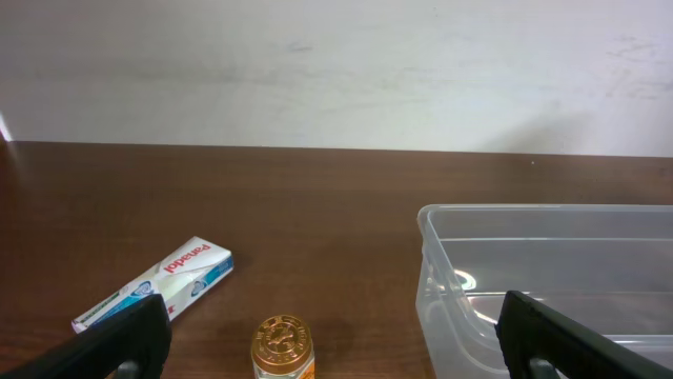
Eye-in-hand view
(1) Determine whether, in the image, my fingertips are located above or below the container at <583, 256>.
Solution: Below.
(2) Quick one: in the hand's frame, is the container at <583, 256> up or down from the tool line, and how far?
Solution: 12.1 cm down.
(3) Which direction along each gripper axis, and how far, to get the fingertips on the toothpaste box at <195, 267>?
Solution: 13.1 cm to the left, then 12.8 cm down, then 17.7 cm forward.
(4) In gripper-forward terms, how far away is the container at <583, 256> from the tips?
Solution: 18.4 cm.
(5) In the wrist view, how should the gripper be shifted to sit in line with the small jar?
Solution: 3.6 cm to the left, then 11.6 cm down.
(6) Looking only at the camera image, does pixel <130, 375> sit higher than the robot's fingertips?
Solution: No.
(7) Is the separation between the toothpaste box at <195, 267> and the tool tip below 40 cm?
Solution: Yes.
